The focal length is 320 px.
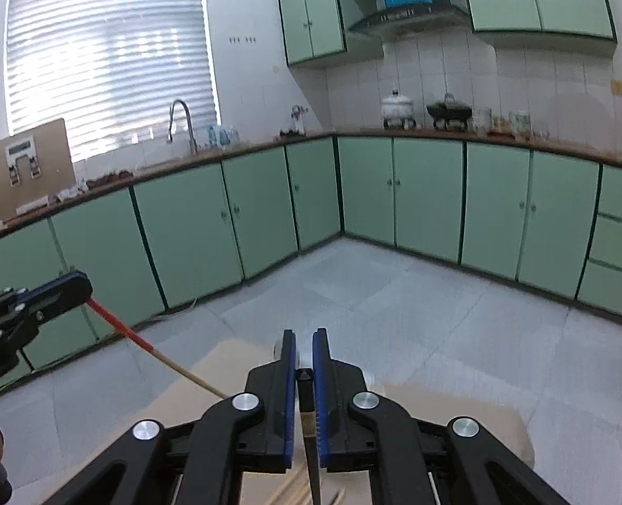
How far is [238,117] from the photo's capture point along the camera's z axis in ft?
7.105

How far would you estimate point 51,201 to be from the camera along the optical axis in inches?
45.85

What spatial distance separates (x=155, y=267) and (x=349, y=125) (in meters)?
1.985

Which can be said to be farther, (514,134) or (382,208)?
(382,208)

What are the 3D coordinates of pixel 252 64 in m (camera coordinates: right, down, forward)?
(-0.430, -1.421, 2.116)

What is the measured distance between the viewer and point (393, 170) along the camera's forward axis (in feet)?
6.119

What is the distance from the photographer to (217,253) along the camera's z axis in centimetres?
171.0

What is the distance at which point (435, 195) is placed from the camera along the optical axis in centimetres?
171.1

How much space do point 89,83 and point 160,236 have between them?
1.120 metres

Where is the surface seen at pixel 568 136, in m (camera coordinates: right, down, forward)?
(1.531, -0.690, 1.368)

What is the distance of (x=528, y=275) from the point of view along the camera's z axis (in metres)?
1.411

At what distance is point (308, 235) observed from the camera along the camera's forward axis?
2166mm

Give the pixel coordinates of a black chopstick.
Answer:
(313, 469)

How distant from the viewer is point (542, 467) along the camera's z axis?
617mm

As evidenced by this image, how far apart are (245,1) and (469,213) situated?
7.242 feet

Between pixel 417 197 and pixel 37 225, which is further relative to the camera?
pixel 417 197

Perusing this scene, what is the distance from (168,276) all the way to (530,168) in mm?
1882

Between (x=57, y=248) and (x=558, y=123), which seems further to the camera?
(x=558, y=123)

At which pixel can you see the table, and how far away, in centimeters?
(501, 429), 35.9 centimeters
